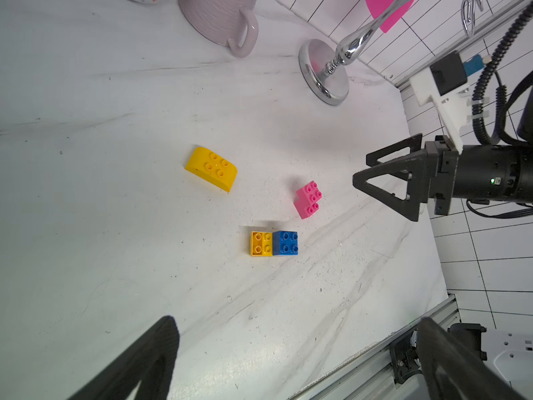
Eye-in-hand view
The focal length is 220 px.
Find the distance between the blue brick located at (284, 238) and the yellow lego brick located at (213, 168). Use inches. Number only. 5.2
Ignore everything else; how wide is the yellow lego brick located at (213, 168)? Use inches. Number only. 1.4
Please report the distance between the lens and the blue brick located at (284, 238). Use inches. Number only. 12.5
